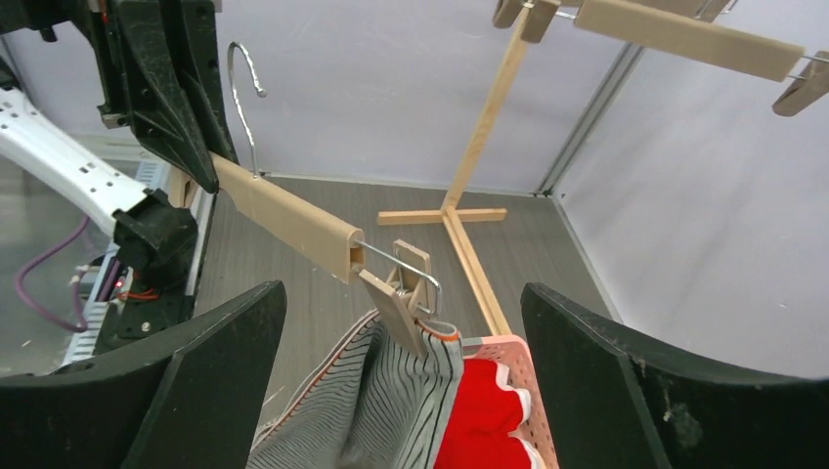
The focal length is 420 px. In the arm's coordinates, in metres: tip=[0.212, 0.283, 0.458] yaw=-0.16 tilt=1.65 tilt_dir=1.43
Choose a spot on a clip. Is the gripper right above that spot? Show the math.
Clip: at (401, 298)
Going straight down, the gripper lands: below the image
Offset right in the image ≈ 0.006 m
Offset up in the image ≈ 0.016 m
Image right, in the arm's axes = (cos(yaw), sin(yaw)) = (cos(-0.16), sin(-0.16)) = (0.987, -0.159)
Image up, in the arm's axes = (-sin(yaw), cos(yaw)) = (0.159, 0.987)
Move = offset right * image right + offset up * image up = 0.006 * (0.987, -0.159) + 0.016 * (0.159, 0.987) = (0.008, 0.015) m
Target = tip + move = (0.212, 0.283) + (0.008, 0.015) = (0.220, 0.298) m
Length of the move = sqrt(0.008^2 + 0.015^2) = 0.017 m
Lined up (within 0.02 m)? 0.017 < 0.02, so yes
